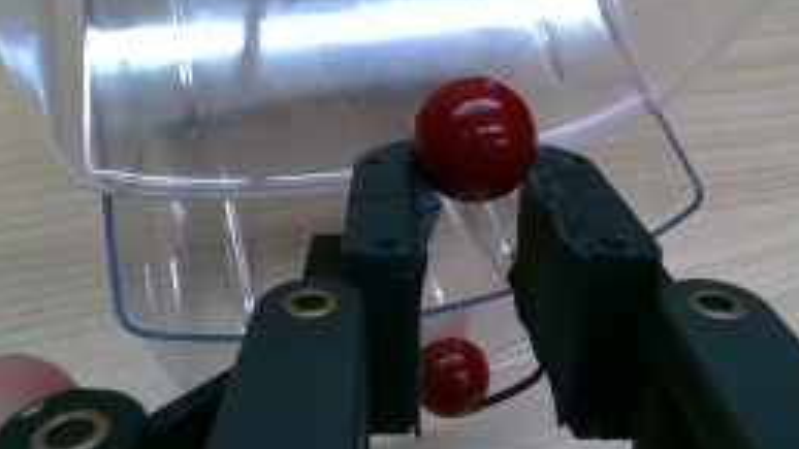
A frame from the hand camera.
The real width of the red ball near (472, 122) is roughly 2.0 cm.
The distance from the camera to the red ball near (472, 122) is 10.1 cm.
